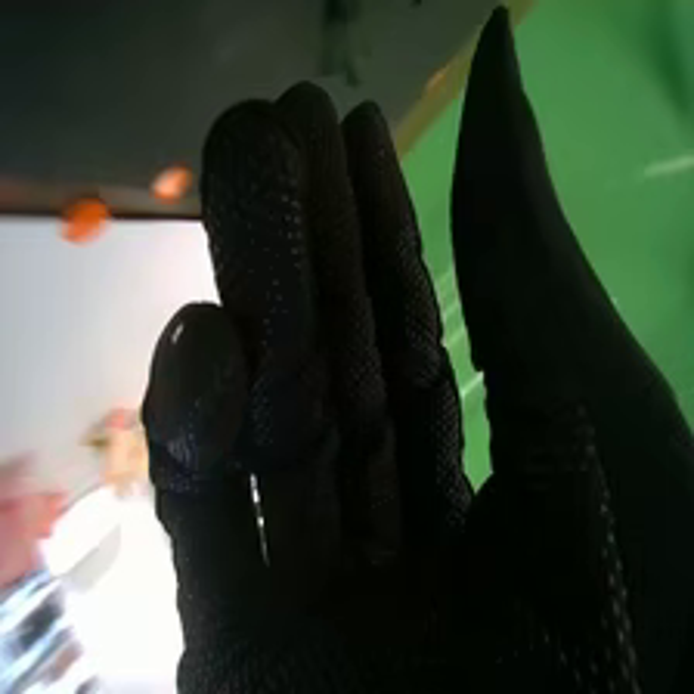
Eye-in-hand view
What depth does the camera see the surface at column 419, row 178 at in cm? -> approximately 44.6 cm
